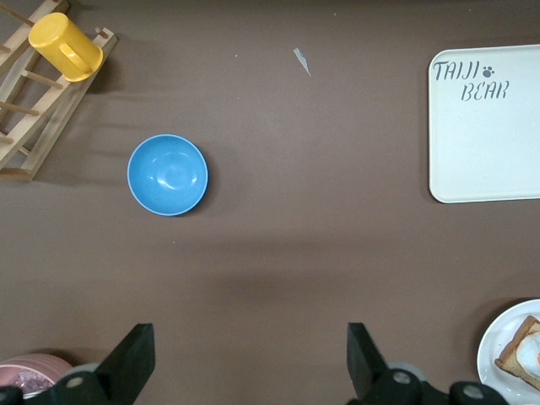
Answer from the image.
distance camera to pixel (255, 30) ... 22.4 inches
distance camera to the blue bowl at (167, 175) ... 22.9 inches
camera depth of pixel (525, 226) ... 23.3 inches
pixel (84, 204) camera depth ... 23.7 inches
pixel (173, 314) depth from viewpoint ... 24.3 inches
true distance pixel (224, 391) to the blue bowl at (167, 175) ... 16.9 inches
